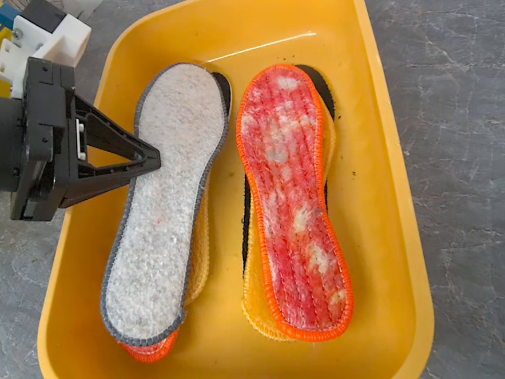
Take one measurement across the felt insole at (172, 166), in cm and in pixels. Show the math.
Real size ≈ 24.1 cm
Edge pixels: (137, 346), (193, 65)
Size in the image = √((193 - 137)² + (346 - 65)²) = 287 px
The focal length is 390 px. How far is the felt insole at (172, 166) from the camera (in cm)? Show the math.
Depth = focal length · real size / size in the image = 390 · 24.1 / 287 = 32.7 cm
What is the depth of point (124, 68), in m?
0.407
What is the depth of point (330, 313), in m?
0.246
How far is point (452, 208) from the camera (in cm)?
27.7
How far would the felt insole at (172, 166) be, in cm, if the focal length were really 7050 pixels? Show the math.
Depth = focal length · real size / size in the image = 7050 · 24.1 / 287 = 592.0 cm
